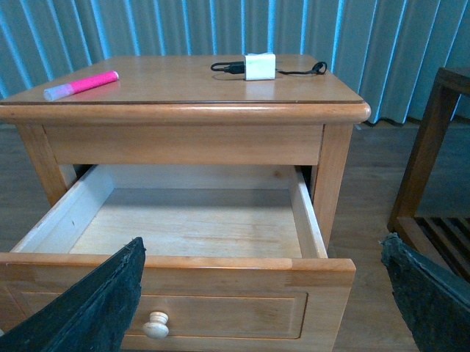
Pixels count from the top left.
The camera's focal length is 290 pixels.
(1) In this photo, which way should my eyes move to go from the white charger block located at (260, 65) to the round pale knob, right or left?
(1) right (2) left
Solution: 2
(2) After a vertical flip (top swapped with bottom), which half of the image would the round pale knob be in, left or right?
(1) right (2) left
Solution: 2
(3) If both were the same real size, which would look smaller in the photo: the round pale knob or the white charger block located at (260, 65)?
(1) the round pale knob (2) the white charger block
Solution: 2
